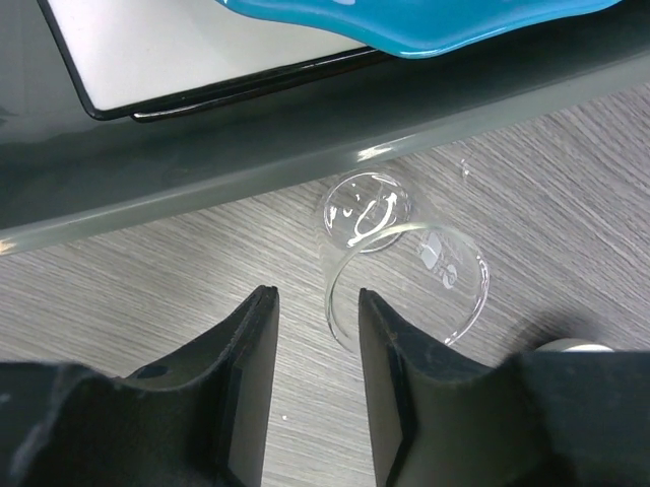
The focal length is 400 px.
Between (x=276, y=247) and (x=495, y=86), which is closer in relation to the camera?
(x=495, y=86)

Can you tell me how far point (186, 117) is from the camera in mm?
155

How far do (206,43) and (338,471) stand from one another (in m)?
0.290

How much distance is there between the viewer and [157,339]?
21.7 cm

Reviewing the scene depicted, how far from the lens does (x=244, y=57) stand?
0.407ft

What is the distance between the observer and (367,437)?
0.278 metres

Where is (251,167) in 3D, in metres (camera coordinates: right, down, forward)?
(-0.021, -0.022, 0.115)

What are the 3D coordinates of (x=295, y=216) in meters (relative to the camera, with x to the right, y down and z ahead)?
(-0.015, -0.014, 0.192)

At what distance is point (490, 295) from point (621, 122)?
10.8 centimetres

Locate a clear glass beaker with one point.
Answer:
[408, 266]

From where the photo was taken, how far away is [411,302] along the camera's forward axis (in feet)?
0.737

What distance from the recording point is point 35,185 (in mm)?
144

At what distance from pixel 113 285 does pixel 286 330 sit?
9.3 cm

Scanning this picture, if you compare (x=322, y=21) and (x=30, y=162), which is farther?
(x=30, y=162)

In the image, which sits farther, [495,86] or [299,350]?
[299,350]

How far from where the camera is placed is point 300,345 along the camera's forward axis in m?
0.230

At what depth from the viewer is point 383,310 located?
0.369ft

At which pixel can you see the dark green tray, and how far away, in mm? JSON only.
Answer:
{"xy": [204, 172], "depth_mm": 119}

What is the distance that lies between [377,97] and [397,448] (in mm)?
114
